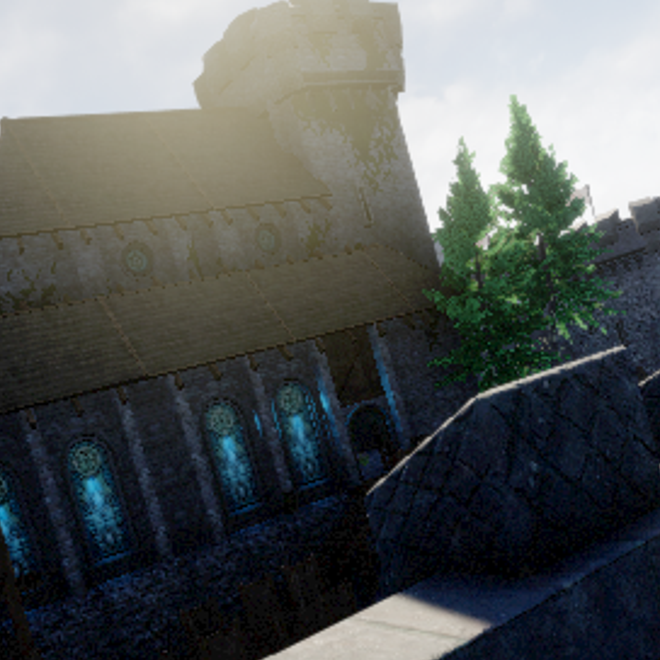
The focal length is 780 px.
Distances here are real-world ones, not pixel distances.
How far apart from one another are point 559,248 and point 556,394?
30.9m

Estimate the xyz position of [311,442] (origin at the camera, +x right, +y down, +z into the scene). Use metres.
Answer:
(-0.78, 4.26, 28.61)

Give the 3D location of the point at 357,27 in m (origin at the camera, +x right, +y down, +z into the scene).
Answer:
(1.02, -13.43, 37.18)

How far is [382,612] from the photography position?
4043 millimetres

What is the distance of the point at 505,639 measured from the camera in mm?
3485

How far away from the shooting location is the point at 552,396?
4.41 m

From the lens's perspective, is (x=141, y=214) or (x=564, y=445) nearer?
(x=564, y=445)

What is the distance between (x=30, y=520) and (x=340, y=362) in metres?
13.0

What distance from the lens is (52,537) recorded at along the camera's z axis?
2237 cm

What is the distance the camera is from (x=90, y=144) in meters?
31.5

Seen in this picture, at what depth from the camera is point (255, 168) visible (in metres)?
34.2

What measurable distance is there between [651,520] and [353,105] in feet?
113

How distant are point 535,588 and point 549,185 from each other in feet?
106

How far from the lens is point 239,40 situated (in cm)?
3611

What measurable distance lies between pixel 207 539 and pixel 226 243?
12.2 metres

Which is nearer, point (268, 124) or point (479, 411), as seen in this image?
point (479, 411)

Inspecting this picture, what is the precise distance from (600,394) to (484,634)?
1.79m

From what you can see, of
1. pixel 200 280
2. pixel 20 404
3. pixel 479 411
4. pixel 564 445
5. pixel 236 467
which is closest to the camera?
pixel 479 411

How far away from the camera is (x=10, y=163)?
94.8 ft

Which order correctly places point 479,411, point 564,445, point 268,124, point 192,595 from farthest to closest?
point 268,124 > point 192,595 > point 564,445 > point 479,411

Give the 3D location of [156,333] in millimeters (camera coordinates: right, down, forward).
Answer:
(-6025, 183, 26270)

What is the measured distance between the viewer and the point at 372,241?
36299 mm
